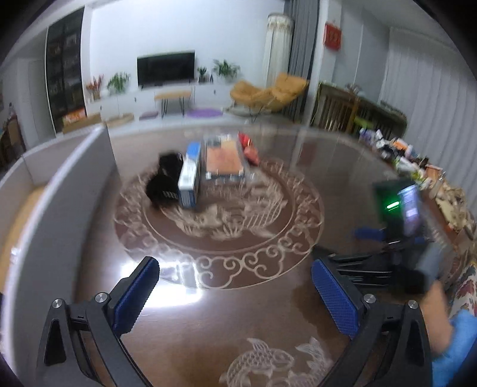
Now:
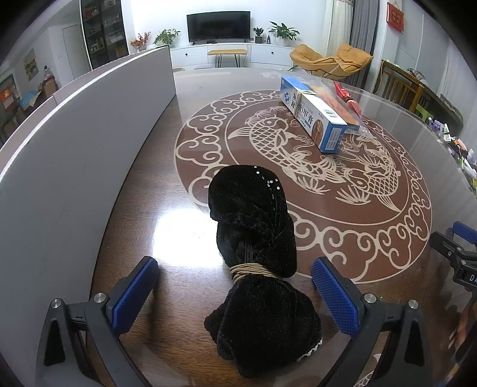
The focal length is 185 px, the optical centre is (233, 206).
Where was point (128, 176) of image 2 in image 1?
[86, 234]
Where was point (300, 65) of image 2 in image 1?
[239, 102]
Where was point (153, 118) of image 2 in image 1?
[98, 188]
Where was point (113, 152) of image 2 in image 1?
[75, 220]
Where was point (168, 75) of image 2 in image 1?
[107, 150]
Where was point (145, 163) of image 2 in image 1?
[95, 225]
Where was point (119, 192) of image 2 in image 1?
[81, 244]
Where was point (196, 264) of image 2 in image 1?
hidden
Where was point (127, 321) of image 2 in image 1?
on the gripper
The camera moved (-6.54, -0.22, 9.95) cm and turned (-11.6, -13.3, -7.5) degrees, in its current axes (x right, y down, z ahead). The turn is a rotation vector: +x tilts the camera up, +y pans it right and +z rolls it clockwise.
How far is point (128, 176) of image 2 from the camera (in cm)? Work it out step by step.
Match in image 1: (86, 234)
Lens distortion: too large to triangulate
Estimated depth ≈ 16.1 cm
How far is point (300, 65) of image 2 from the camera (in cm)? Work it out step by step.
Match in image 1: (239, 102)
Lens distortion: too large to triangulate
Estimated depth ≈ 135.4 cm
